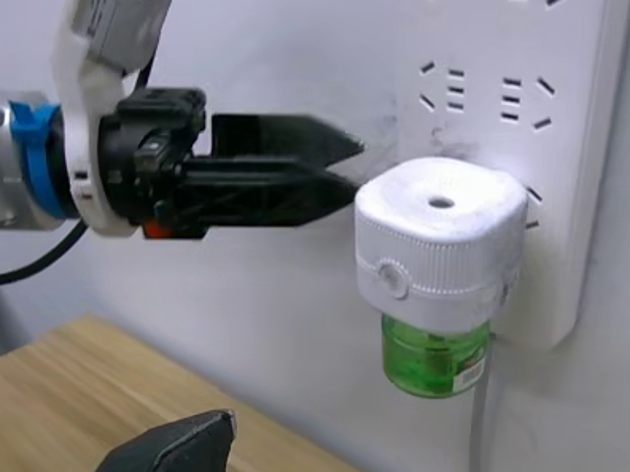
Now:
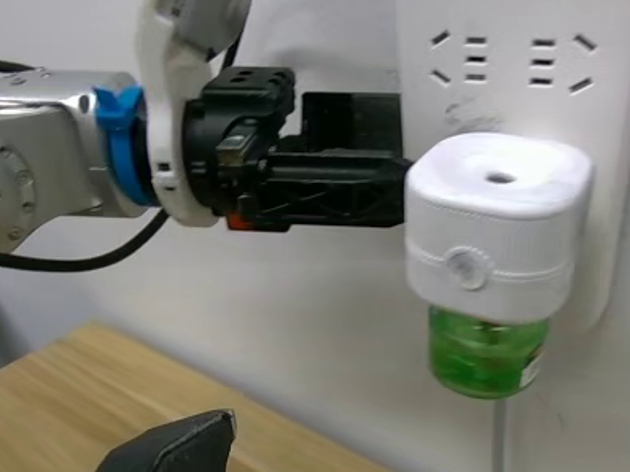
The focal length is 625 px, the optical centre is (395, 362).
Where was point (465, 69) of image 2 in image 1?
[447, 97]
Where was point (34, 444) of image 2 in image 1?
[26, 433]
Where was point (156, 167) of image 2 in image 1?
moved
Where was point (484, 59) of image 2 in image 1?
[462, 91]
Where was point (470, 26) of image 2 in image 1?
[450, 59]
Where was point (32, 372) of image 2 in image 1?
[29, 363]
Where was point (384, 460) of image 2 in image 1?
[365, 465]
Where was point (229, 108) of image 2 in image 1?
moved
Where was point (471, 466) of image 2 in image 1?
out of view
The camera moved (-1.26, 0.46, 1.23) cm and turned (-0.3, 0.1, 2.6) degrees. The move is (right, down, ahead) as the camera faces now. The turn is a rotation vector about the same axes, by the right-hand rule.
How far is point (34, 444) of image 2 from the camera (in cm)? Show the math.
Match in image 1: (26, 433)
Lens distortion: small
Without the rotation = (26, 433) rotated by (0.3, -0.1, -2.6) degrees = (28, 446)
Parallax in x = 28 - 34 = -6 px, too small to triangulate
Depth by eye ≈ 49.9 cm
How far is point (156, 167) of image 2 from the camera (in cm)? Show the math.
Match in image 1: it moved, so can't triangulate
Depth by eye ≈ 23.5 cm
